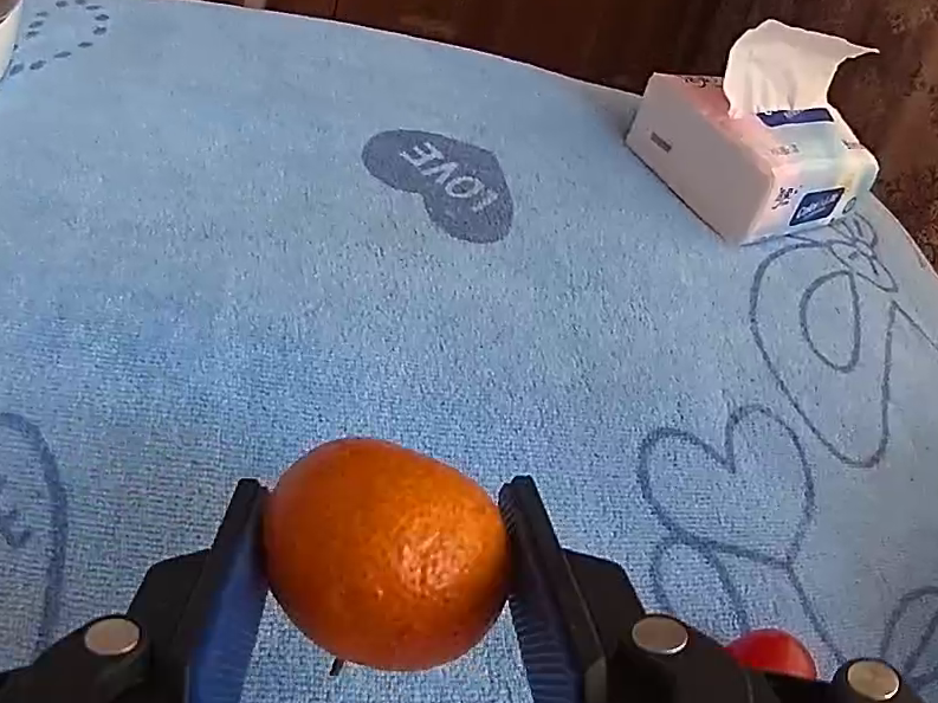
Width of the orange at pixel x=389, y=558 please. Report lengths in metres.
0.038 metres.
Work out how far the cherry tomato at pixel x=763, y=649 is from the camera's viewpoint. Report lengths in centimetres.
14.4 centimetres.
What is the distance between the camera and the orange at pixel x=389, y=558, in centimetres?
9.7 centimetres.
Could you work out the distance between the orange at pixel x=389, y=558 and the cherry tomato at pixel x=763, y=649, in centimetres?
11.2 centimetres.
